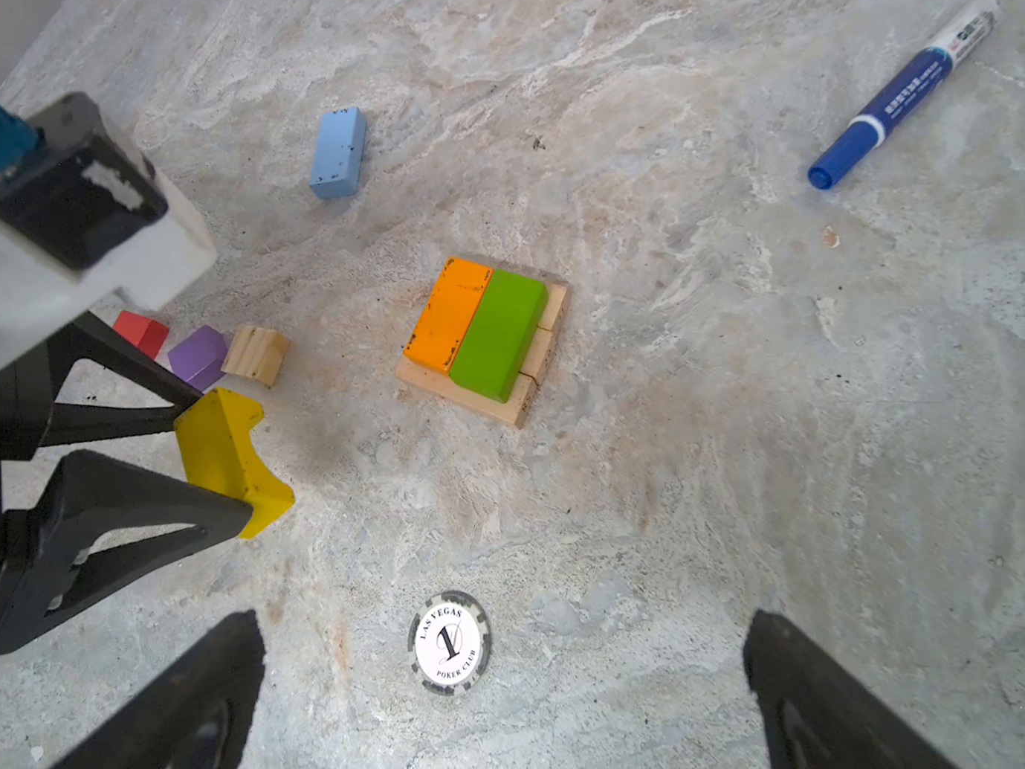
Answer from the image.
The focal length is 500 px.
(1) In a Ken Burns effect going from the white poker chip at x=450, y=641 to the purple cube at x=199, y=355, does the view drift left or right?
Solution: Left.
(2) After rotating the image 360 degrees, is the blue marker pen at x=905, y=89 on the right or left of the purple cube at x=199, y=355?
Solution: Right.
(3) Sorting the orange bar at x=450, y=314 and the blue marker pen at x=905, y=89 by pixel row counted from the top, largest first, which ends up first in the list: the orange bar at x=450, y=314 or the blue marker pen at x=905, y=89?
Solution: The orange bar.
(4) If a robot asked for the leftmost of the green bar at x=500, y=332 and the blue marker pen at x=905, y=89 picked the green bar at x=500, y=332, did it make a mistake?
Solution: No.
